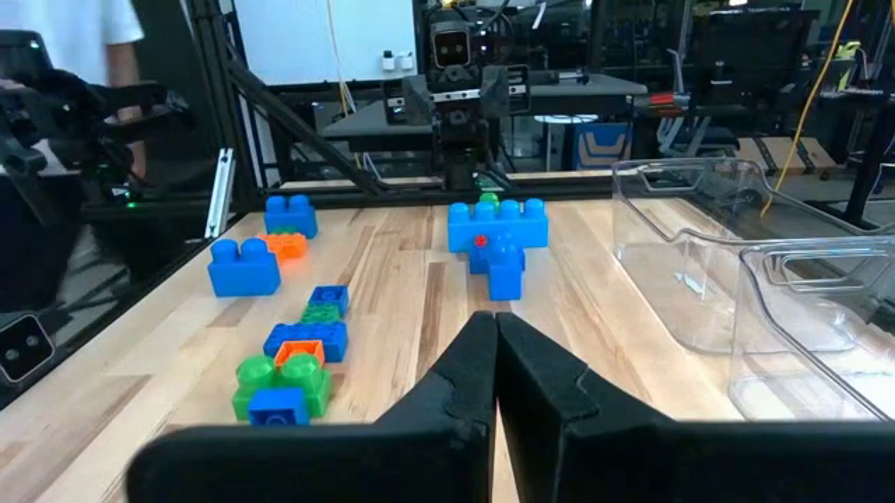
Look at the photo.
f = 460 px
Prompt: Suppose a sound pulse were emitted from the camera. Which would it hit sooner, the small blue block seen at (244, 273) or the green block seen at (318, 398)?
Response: the green block

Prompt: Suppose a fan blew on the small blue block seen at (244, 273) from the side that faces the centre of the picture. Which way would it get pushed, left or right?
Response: left

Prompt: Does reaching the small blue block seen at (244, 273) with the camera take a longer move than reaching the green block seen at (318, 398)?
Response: yes

